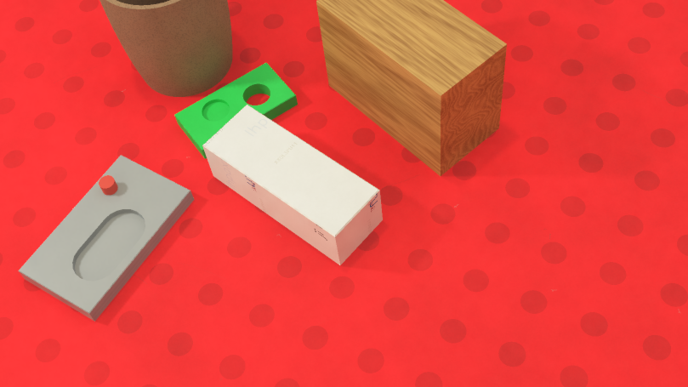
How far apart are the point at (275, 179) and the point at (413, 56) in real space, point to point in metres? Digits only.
0.117
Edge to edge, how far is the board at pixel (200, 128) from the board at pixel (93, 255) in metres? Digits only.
0.031
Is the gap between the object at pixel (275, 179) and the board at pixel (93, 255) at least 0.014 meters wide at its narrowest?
Yes
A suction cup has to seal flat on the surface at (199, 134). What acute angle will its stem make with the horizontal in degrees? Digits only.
90
